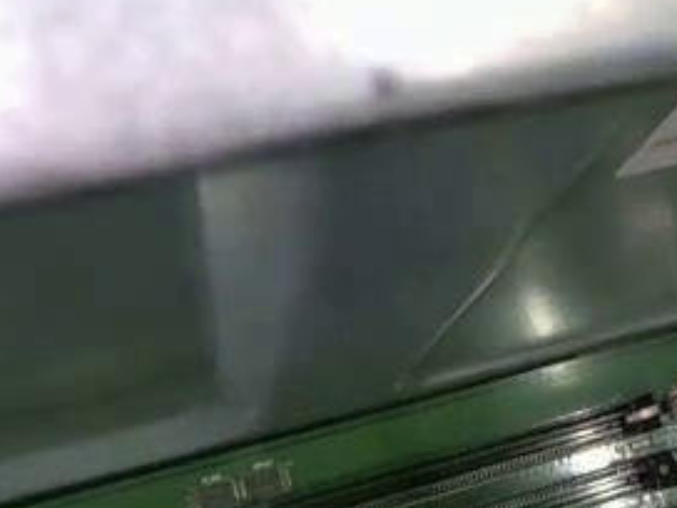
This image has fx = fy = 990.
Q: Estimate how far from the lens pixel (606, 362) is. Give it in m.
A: approx. 0.177 meters
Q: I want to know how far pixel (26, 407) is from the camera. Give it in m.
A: approx. 0.109 meters
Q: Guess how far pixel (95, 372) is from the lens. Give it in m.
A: approx. 0.102 meters
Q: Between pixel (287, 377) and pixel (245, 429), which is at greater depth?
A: pixel (245, 429)
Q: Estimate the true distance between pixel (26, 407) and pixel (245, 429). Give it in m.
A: approx. 0.049 meters
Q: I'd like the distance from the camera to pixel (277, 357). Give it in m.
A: approx. 0.111 meters
